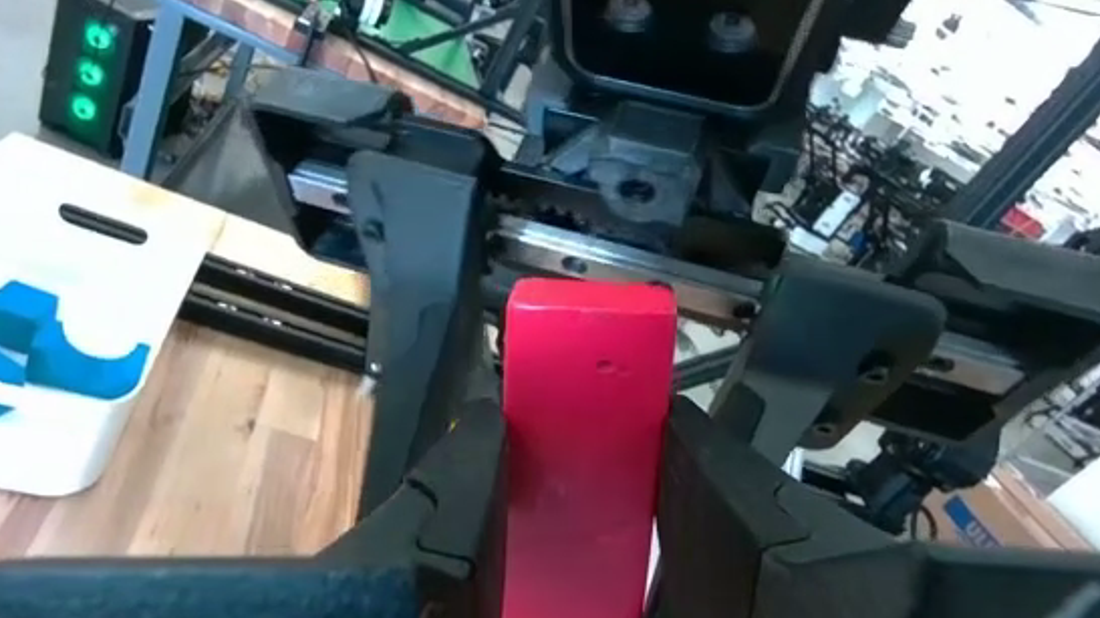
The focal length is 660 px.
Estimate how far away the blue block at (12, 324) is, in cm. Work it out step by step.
Physical size ≈ 4.2 cm
Endpoints: (5, 348), (26, 285)
Size in the image = sqrt((26 - 5)^2 + (348 - 285)^2) = 66 px
Distance = focal length * physical size / size in the image = 660 * 4.2 / 66 = 42.0 cm
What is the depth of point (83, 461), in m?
0.348
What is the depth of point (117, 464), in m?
0.388
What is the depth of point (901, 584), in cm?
4.4
